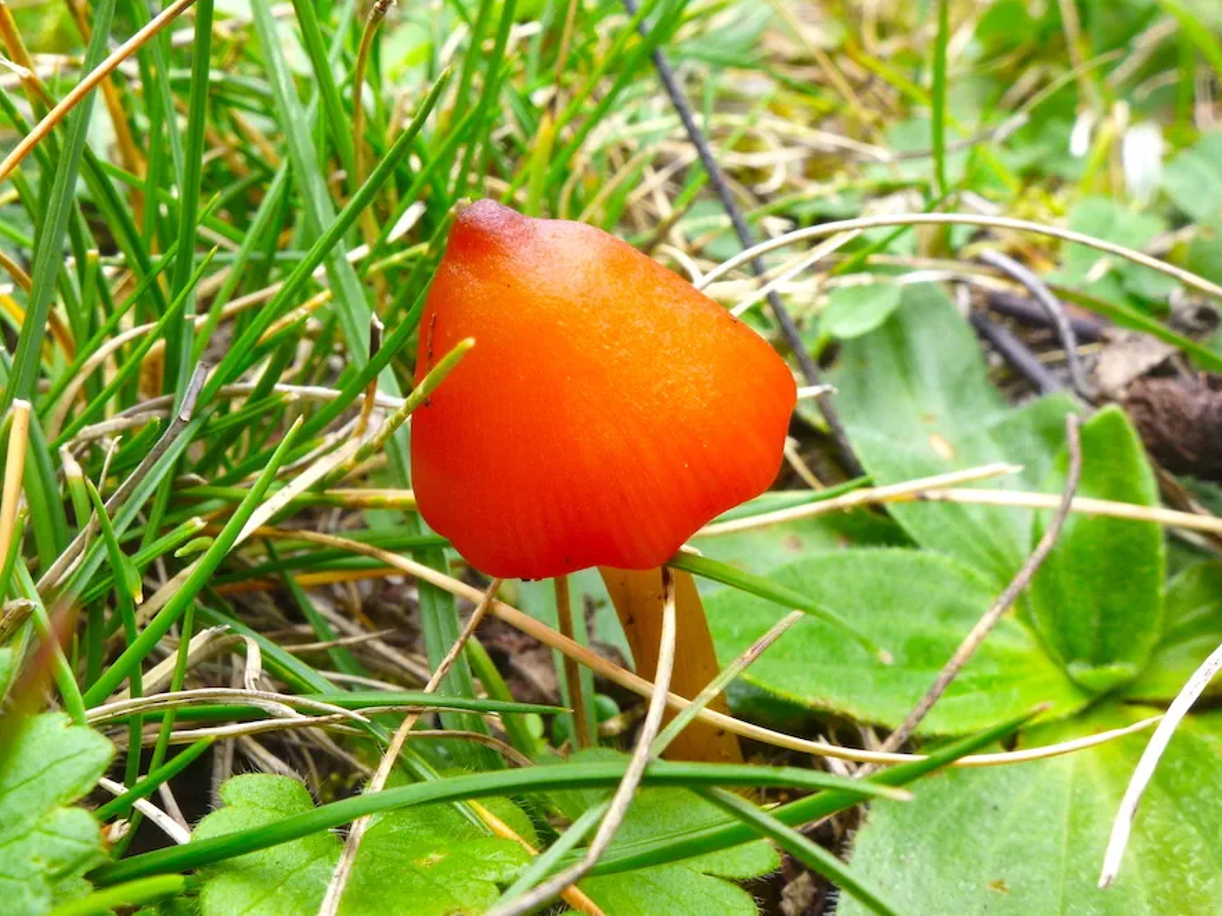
What's the distance from my viewpoint to the blade of grass curving near (469, 793)? Report lengths in cm. Reply in plain English. Approximately 9.3 centimeters.
Verify: width of the orange mushroom > 6 centimeters? no
Compute the depth of the broad green leaf near (1069, 830) in camera coordinates. Report lengths in cm. Reply in plain English. Approximately 11.6 centimeters.
